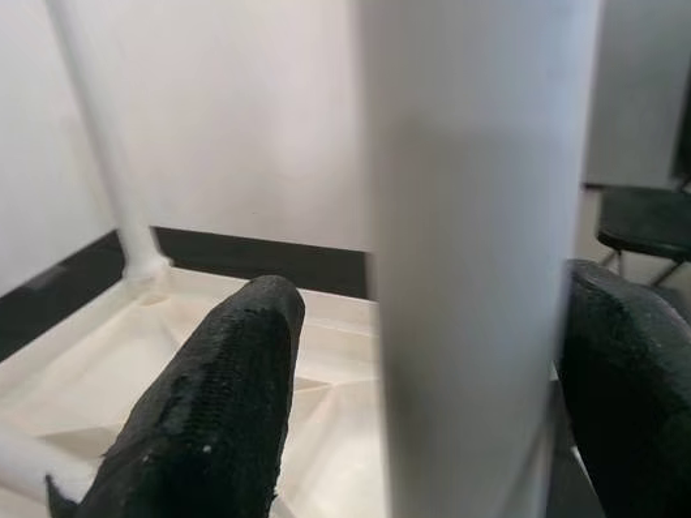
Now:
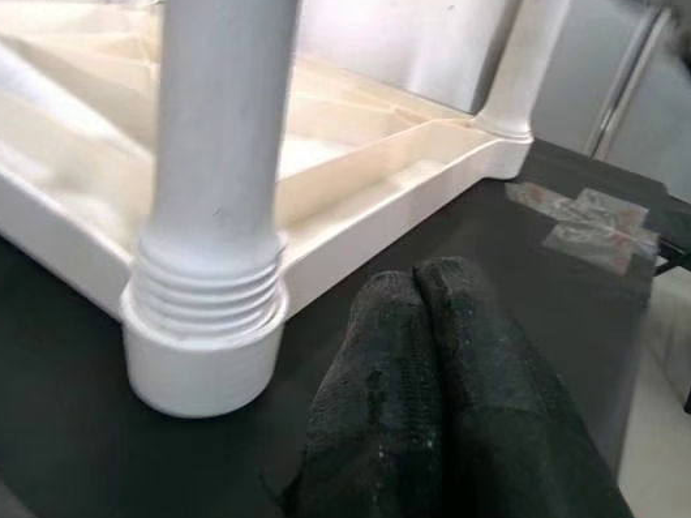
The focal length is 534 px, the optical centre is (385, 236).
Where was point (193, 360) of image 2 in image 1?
out of view
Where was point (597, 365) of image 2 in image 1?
out of view
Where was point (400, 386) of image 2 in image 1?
on the gripper
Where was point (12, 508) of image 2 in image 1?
out of view
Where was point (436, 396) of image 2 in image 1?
on the gripper
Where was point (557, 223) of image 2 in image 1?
hidden
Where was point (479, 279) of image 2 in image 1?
on the gripper
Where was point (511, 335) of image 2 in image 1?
on the gripper
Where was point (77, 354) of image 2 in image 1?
out of view
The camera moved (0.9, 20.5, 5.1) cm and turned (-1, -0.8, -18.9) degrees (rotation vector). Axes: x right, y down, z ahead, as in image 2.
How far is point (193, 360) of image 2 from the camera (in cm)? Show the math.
Match in image 1: out of view, so can't triangulate
Depth ~ 18.2 cm
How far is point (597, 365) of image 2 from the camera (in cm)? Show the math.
Match in image 1: out of view, so can't triangulate
Depth ~ 28.3 cm
